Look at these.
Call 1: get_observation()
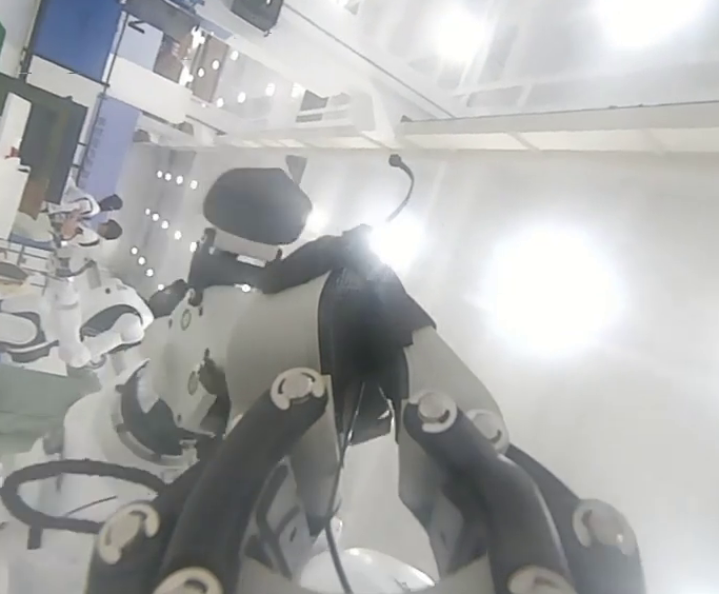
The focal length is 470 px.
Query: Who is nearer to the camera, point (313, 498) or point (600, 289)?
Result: Point (313, 498) is the nearer one.
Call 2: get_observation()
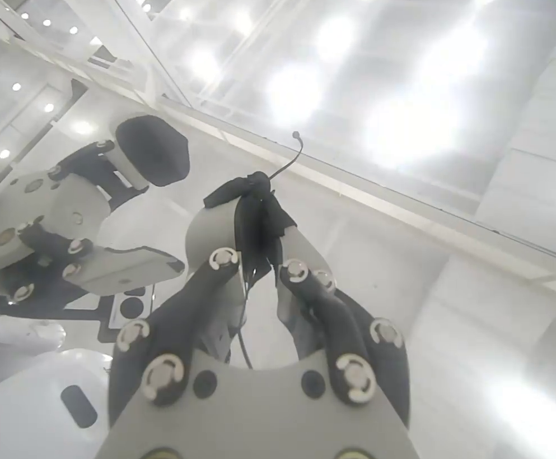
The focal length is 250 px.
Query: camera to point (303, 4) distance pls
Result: It's 4.54m away.
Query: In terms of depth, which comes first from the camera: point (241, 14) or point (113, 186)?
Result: Point (113, 186) sits closer.
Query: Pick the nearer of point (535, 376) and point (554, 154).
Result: Point (554, 154) is the nearer one.
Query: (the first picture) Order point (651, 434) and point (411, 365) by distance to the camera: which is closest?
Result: Point (411, 365), it seems.
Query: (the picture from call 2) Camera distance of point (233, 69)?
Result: 4.65m or so.
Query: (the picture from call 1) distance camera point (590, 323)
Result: 4.18m.
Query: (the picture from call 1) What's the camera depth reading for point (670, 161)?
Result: It's roughly 3.96m from the lens.
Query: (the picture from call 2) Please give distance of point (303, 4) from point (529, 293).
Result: I get 6.65m.
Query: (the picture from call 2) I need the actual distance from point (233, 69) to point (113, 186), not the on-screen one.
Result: 5.56m
